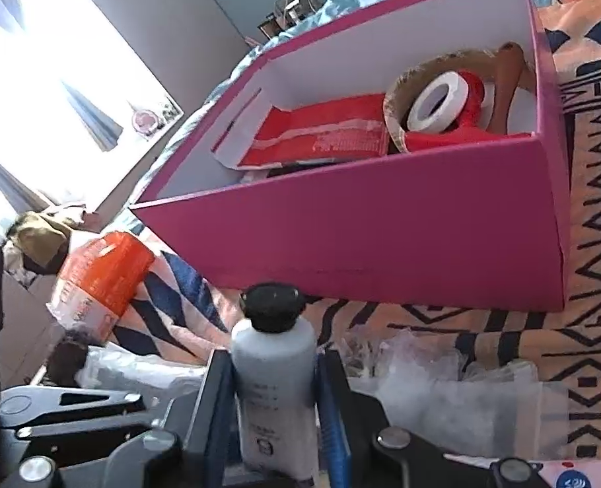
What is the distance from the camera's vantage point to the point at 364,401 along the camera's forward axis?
93 millimetres

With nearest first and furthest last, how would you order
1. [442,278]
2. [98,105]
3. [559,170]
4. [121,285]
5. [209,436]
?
[209,436], [559,170], [442,278], [121,285], [98,105]

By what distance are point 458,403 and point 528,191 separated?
0.093 meters

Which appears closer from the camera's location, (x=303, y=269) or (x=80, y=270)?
(x=303, y=269)

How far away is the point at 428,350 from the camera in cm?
17.5

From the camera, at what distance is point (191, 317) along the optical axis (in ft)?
1.137

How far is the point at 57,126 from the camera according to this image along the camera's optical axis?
2146 mm

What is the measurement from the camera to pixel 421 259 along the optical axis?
0.196m

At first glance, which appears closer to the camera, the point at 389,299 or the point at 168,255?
the point at 389,299

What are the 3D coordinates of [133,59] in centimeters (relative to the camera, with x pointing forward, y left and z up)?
(225.8, 104.6, 119.3)

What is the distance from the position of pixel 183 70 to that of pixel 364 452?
2.787m

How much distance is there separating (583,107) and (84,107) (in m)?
2.651

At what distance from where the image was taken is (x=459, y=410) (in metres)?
0.158

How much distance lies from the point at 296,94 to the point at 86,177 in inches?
91.34

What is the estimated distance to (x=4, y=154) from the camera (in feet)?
6.276

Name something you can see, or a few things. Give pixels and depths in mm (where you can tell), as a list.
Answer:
- pink box [388, 236]: 192 mm
- white tape roll [438, 101]
- red packet [322, 137]: 349 mm
- black cap [273, 302]: 107 mm

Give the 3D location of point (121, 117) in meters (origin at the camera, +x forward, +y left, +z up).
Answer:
(2.425, 1.172, 0.850)

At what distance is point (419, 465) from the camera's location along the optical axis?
6.8cm
